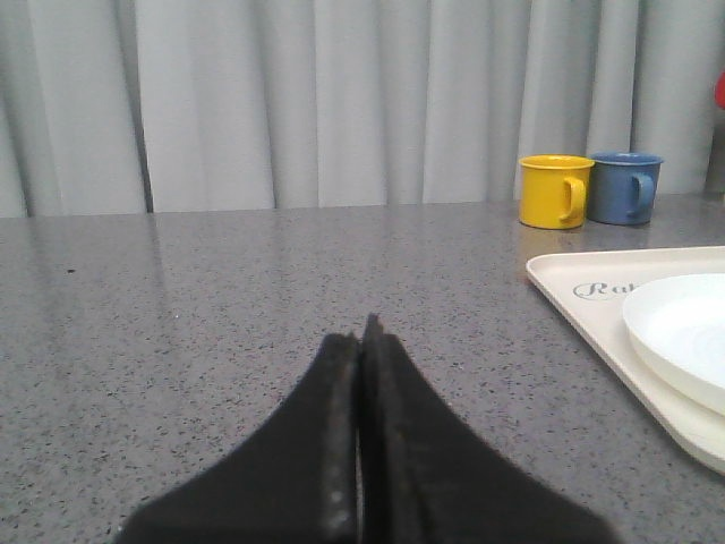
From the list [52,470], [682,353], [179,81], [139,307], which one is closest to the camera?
[52,470]

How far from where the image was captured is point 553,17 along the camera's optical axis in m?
0.654

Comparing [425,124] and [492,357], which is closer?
[492,357]

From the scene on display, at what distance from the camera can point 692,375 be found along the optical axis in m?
0.269

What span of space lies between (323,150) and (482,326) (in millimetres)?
385

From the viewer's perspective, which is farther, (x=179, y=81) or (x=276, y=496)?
(x=179, y=81)

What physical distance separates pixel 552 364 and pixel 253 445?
28.7cm

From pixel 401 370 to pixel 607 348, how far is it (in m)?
0.262

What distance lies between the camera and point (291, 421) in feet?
0.269

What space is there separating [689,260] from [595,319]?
0.160 metres

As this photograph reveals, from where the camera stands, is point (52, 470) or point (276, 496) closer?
point (276, 496)

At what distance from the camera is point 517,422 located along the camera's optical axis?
0.276 metres

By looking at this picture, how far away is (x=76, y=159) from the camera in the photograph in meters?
0.683

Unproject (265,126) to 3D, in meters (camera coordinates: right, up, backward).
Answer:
(-0.121, 0.149, -0.690)

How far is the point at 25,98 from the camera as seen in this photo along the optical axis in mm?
673

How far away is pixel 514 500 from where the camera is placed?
0.062m

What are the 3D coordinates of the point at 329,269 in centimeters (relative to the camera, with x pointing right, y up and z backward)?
(-3.1, -2.0, -49.8)

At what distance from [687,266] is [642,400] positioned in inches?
9.38

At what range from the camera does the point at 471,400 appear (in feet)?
0.965

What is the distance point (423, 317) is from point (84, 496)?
23.0cm

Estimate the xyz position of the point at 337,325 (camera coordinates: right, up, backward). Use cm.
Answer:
(-1.8, -5.5, -38.6)

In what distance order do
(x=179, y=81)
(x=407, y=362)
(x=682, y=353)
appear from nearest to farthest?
(x=407, y=362) < (x=682, y=353) < (x=179, y=81)

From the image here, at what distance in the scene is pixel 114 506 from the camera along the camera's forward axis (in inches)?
9.12
